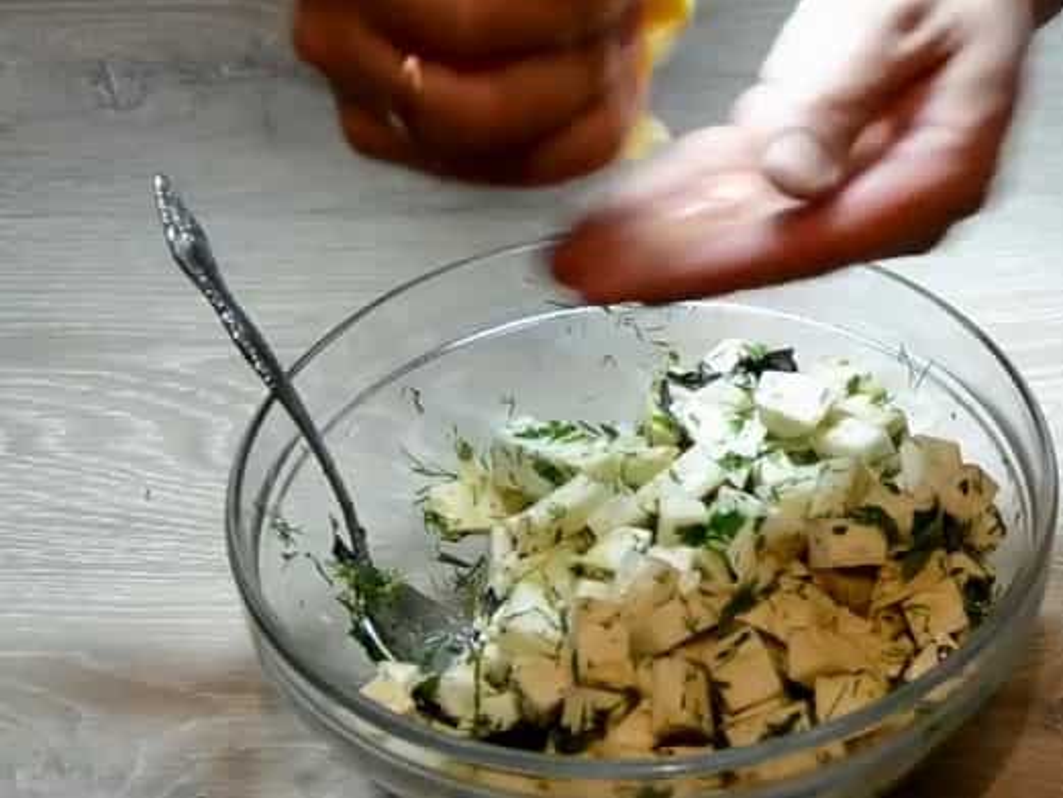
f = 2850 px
I'm trying to figure out if the spoon in bowl at pixel x=382, y=594 or the bowl rim is closer to the camera. Which? -> bowl rim
Does the spot at pixel x=509, y=392 appear closer to the camera than the spot at pixel x=823, y=639 in this picture? (Y/N) -> N
what is distance of the spot at pixel x=962, y=556 to the camera
Answer in inches. -> 30.9
Can you tell how far the spot at pixel x=986, y=390 is from the camera, in inches? -> 33.1
I need the actual distance from the spoon in bowl at pixel x=382, y=594 to the bowl rim at pixel x=647, y=768, not the on-screen one. Answer in inches. -> 5.5
How far off is the spot at pixel x=823, y=639 from the spot at pixel x=509, y=392, in inches? -> 6.8
Find the distance between the spot at pixel x=962, y=556 and the spot at pixel x=986, y=390. Answer in inches. -> 2.8
